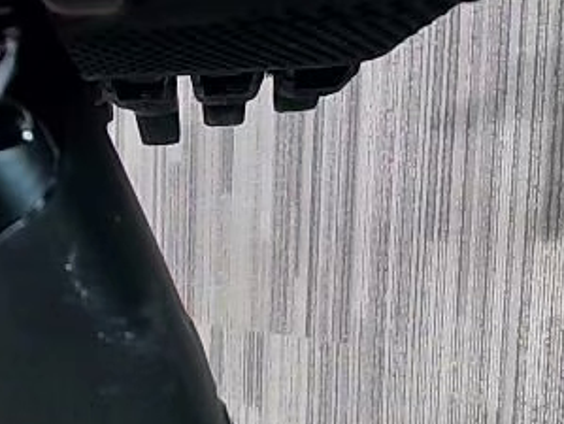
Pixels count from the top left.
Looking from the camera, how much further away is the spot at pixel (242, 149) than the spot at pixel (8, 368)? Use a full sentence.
The range offset of the spot at pixel (242, 149) beyond the spot at pixel (8, 368) is 0.827 m.

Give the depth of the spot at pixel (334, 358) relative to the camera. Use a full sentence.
In this image, the depth of the spot at pixel (334, 358) is roughly 0.769 m.

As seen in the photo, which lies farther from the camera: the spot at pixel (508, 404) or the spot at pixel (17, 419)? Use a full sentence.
When the spot at pixel (508, 404) and the spot at pixel (17, 419) are compared by camera distance, the farther is the spot at pixel (508, 404).

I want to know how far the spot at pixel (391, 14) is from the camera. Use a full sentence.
Looking through the camera, the spot at pixel (391, 14) is about 0.069 m away.

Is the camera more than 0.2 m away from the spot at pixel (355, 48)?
Nope.

